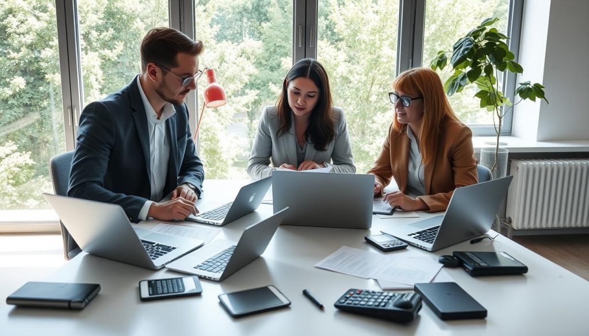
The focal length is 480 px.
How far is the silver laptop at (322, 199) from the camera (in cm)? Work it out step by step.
Edge pixels: (271, 194), (373, 199)
Physical size ≈ 34.9 cm
Size in the image = sqrt((373 - 271)^2 + (199 - 194)^2) = 102 px
Distance from the camera = focal length * physical size / size in the image = 480 * 34.9 / 102 = 164.2 cm
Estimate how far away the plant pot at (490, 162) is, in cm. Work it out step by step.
Edge pixels: (493, 146), (493, 178)
Physical size ≈ 21.0 cm
Size in the image = 178 - 146 = 32 px
Distance from the camera = focal length * physical size / size in the image = 480 * 21.0 / 32 = 315.0 cm
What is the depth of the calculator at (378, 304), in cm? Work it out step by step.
Edge pixels: (334, 303), (420, 308)
Physical size ≈ 19.5 cm
Size in the image = sqrt((420 - 334)^2 + (308 - 303)^2) = 86 px
Distance from the camera = focal length * physical size / size in the image = 480 * 19.5 / 86 = 108.8 cm
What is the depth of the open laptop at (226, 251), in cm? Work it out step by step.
Edge pixels: (167, 269), (289, 207)
Physical size ≈ 37.4 cm
Size in the image = sqrt((289 - 167)^2 + (269 - 207)^2) = 137 px
Distance from the camera = focal length * physical size / size in the image = 480 * 37.4 / 137 = 131.0 cm
